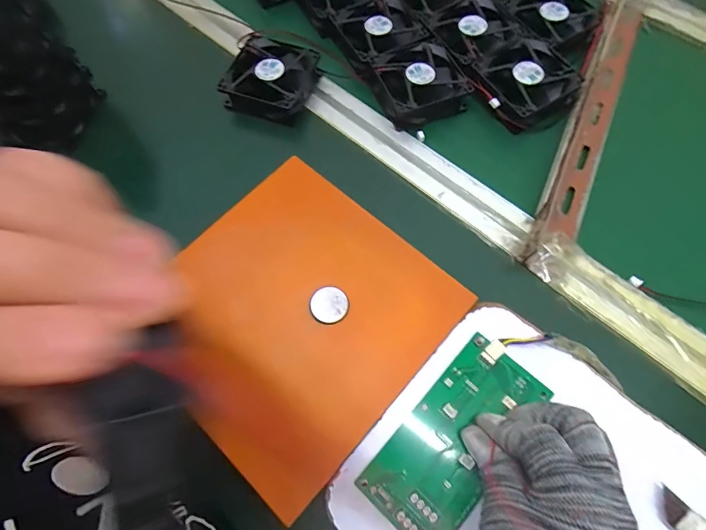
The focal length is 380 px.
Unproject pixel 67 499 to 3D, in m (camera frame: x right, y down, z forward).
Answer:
(-0.135, 0.111, 0.182)

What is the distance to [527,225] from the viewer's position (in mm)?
337

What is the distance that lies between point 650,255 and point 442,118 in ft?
1.031

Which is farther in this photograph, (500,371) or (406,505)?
(500,371)

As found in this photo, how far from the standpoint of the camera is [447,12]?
41.5 centimetres

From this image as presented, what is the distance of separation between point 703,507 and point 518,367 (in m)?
0.129

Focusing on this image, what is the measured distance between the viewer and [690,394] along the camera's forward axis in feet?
0.929

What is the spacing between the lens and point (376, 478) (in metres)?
0.253

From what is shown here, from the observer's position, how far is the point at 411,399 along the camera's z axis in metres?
0.270

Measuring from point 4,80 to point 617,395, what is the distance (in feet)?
1.756

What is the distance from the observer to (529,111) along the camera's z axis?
354mm

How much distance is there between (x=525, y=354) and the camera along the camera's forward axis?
0.276 m

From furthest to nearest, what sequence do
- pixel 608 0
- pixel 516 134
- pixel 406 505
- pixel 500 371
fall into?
pixel 608 0 → pixel 516 134 → pixel 500 371 → pixel 406 505

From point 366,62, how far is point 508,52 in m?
0.145

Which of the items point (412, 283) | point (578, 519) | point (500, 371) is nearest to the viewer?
point (578, 519)

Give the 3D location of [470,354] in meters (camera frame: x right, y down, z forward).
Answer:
(0.085, 0.065, 0.278)

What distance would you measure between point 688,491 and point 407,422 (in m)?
0.176

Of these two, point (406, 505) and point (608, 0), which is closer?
point (406, 505)

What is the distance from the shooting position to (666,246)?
0.457 m

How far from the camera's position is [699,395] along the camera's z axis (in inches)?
11.09

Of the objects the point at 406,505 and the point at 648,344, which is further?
the point at 648,344

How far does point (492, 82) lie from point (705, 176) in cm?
27.2

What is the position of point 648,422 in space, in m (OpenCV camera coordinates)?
(0.199, 0.106, 0.259)
